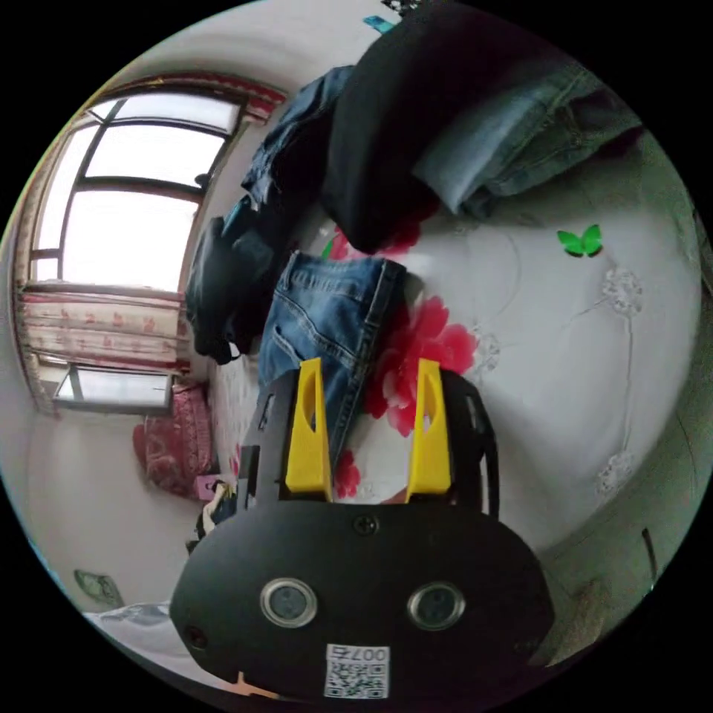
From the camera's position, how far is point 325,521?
0.04 metres

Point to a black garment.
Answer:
[386,126]

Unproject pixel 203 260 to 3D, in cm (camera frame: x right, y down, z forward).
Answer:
(-33.7, -22.8, 34.7)

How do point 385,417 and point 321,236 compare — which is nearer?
point 385,417

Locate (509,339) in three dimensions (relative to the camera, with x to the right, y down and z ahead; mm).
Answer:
(102, -17, 118)

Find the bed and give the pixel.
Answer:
(564,334)

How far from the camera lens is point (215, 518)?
0.76 meters

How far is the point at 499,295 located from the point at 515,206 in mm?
82

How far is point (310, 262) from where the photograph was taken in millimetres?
253

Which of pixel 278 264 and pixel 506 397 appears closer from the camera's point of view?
pixel 506 397

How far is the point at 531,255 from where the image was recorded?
10.4cm

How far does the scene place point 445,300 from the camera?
0.517 feet

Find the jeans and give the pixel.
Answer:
[327,319]

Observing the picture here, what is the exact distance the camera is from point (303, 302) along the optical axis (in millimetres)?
248

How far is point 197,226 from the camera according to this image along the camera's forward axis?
999 mm

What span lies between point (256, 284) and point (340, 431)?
0.39 m

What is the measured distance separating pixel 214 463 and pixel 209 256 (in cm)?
162.4

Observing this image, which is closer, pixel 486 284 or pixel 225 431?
pixel 486 284

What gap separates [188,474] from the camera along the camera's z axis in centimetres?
116.7

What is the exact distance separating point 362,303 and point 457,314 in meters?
0.08
